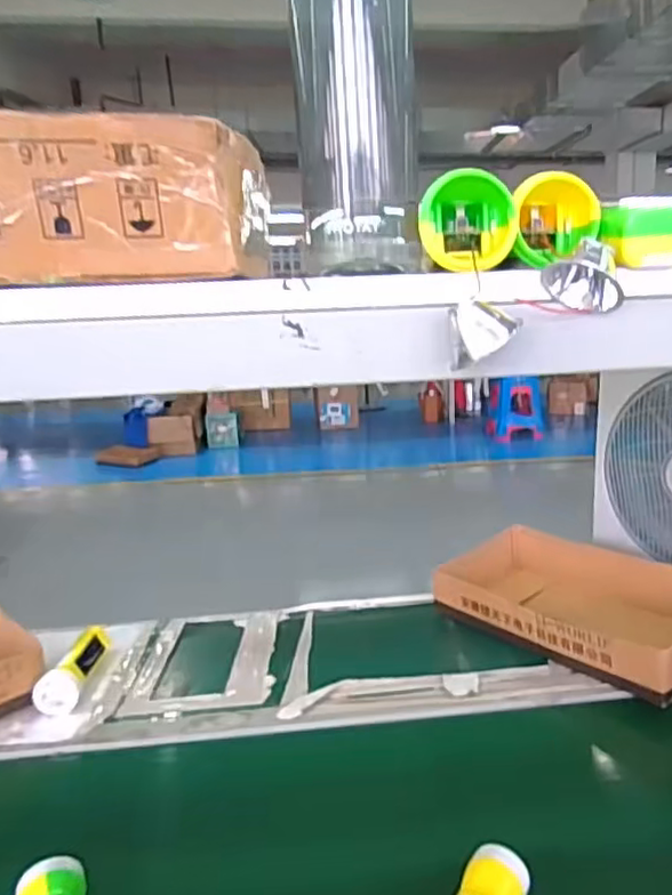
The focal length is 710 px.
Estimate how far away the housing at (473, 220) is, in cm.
39.4
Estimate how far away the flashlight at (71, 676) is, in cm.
97.1
